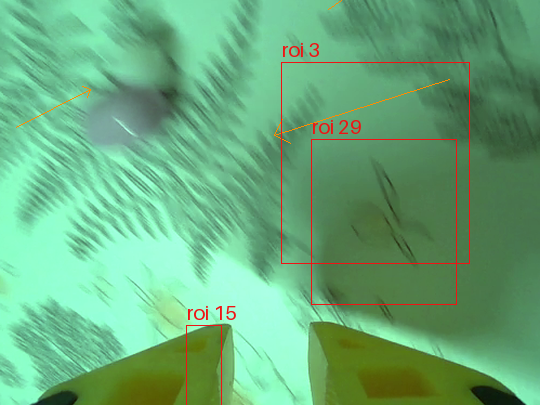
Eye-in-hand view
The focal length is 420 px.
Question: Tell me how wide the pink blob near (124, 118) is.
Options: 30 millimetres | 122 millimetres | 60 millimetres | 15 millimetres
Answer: 15 millimetres

